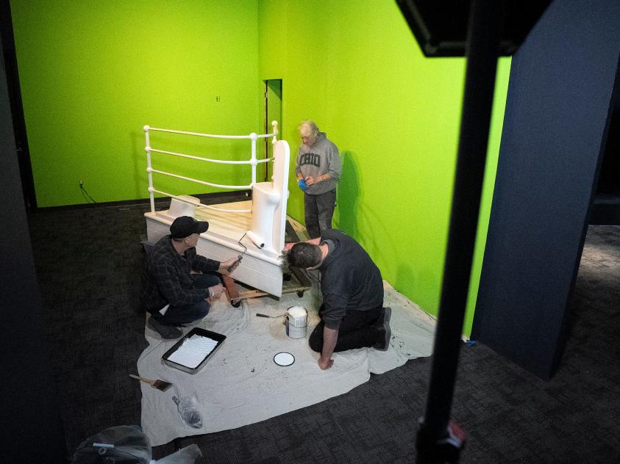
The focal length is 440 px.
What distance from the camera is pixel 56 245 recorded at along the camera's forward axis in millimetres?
4864

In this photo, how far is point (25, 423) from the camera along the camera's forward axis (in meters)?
1.70

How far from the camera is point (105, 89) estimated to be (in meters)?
5.93

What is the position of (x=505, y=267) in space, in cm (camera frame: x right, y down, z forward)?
(129, 24, 296)

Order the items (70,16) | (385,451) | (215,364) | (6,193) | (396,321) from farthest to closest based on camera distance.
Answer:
(70,16) → (396,321) → (215,364) → (385,451) → (6,193)

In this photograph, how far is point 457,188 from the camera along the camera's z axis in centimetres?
35

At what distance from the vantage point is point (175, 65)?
620 cm

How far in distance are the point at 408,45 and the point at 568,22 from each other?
1.31 metres

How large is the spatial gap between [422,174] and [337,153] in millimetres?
1024

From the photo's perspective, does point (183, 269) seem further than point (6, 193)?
Yes

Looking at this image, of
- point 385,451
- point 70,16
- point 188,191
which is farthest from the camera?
point 188,191

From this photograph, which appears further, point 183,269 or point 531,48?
point 183,269

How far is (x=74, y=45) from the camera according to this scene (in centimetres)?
566

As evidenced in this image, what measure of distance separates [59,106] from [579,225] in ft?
19.8

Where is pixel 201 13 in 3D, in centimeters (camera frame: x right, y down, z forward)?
(-151, -306, 617)

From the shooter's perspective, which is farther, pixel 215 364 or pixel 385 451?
pixel 215 364

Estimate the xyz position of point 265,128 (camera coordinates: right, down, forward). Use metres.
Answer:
(-0.68, -1.57, 6.75)

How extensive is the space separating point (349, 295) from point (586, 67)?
1.82 metres

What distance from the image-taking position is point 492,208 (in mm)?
2950

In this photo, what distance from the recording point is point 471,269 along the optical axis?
1.21 ft

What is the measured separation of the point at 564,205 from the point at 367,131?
6.54 feet

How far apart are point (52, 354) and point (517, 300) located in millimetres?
3132

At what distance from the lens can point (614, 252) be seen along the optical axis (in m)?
5.15
